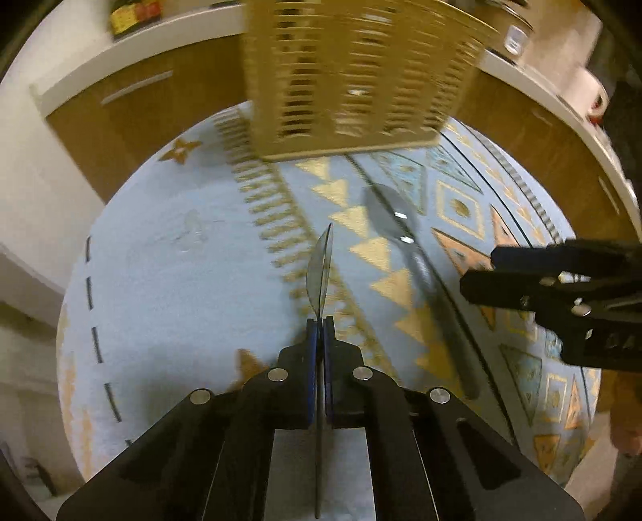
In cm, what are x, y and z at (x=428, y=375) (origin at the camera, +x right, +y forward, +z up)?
(6.4, 12.8, -6.6)

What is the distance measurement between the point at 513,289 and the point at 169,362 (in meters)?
0.18

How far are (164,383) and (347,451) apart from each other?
0.366 feet

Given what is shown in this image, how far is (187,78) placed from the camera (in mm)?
262

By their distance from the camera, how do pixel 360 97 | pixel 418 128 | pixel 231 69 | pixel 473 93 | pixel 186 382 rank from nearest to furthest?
pixel 186 382 → pixel 360 97 → pixel 418 128 → pixel 231 69 → pixel 473 93

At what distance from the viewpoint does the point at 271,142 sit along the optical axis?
0.17m

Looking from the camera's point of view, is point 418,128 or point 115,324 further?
point 418,128

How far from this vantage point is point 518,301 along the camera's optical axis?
79 millimetres

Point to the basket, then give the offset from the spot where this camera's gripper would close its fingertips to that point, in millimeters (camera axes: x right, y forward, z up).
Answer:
[353,76], offset (21, -7, 157)

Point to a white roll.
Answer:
[590,86]

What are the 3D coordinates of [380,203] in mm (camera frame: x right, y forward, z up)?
(44, 173, 46)

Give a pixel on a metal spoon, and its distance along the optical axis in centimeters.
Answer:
[321, 265], 14.5 centimeters

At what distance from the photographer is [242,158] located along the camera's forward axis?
18.0cm

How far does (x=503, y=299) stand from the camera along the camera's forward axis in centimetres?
8.7

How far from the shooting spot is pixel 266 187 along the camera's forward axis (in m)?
0.17

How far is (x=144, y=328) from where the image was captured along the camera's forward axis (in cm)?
12.3

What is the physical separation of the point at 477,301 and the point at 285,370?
0.09m

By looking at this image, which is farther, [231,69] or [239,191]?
[231,69]

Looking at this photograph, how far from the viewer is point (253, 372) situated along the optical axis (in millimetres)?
122

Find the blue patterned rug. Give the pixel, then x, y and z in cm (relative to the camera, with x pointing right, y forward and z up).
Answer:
[169,249], at (-10.3, 14.4, 1.2)

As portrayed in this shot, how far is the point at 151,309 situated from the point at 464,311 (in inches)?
8.08
